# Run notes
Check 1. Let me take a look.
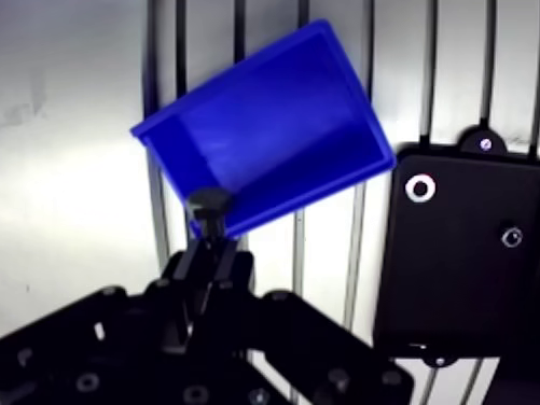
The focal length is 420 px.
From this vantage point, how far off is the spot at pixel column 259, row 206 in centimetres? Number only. 29.7
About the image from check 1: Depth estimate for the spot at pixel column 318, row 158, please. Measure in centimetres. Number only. 32.6
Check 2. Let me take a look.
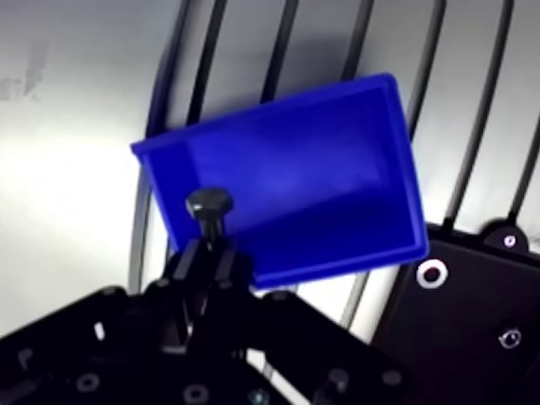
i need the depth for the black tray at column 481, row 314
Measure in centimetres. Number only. 29.3
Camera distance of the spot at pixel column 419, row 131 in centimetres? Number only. 27.1
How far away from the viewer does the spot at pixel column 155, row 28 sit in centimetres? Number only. 26.8
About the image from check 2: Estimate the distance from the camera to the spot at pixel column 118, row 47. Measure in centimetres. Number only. 27.5
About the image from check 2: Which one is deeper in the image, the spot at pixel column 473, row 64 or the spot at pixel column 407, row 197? spot at pixel column 473, row 64
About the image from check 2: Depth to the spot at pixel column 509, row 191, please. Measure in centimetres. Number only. 27.0
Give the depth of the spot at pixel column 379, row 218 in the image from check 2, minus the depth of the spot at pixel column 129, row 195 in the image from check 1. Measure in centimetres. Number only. -8.8
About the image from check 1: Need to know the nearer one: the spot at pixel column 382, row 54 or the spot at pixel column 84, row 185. spot at pixel column 382, row 54
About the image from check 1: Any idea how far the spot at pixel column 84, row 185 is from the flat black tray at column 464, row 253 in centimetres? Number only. 35.4
